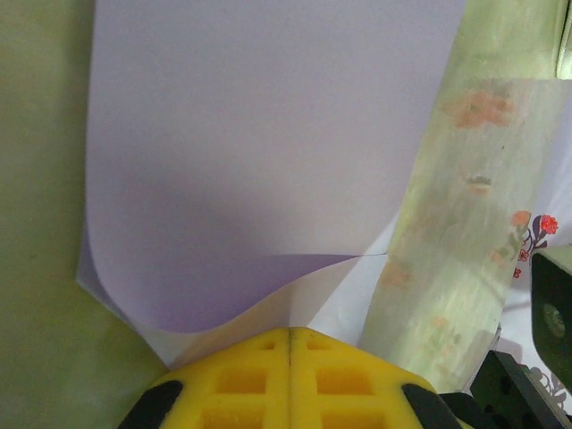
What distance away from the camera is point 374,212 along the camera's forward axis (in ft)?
0.367

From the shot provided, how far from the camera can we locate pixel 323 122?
8.5 cm

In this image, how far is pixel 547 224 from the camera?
1.842 feet

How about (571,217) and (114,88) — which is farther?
(571,217)

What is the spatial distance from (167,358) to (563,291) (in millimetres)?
107

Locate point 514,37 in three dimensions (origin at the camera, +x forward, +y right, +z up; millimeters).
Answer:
(201, 132, 102)

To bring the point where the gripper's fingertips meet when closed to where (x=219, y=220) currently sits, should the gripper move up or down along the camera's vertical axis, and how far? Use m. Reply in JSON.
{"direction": "up", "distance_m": 0.029}

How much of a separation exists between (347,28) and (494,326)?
57.4 cm

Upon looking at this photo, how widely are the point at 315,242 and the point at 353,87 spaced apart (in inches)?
1.63

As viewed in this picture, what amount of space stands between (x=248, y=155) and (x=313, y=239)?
0.105ft

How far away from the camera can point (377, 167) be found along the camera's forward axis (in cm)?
10.7

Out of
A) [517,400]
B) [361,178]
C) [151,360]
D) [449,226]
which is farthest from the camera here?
[449,226]

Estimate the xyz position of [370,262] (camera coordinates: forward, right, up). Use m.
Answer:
(0.117, 0.028, -0.016)

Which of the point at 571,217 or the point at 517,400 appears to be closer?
the point at 517,400

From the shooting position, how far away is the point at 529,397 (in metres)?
0.128

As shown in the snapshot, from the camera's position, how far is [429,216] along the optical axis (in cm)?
16.5

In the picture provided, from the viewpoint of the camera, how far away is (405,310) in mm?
172

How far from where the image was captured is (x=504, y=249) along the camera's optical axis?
39.0cm

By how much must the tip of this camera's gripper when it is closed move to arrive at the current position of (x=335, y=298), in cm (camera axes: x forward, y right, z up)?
(1.2, 1.4, 0.4)

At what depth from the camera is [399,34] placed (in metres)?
0.098

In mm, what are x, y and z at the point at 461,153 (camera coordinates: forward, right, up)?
(179, 90, 31)

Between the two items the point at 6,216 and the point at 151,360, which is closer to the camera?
the point at 6,216

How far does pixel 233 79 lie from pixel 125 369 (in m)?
0.055

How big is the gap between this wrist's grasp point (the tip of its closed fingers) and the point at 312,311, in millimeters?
9

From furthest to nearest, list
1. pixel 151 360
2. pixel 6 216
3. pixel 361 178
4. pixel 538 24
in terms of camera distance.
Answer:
pixel 538 24 > pixel 361 178 > pixel 151 360 > pixel 6 216

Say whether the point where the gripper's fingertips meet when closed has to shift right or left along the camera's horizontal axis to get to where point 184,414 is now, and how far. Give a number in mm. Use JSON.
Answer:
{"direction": "left", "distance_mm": 17}

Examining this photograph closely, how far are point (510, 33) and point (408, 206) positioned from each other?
134mm
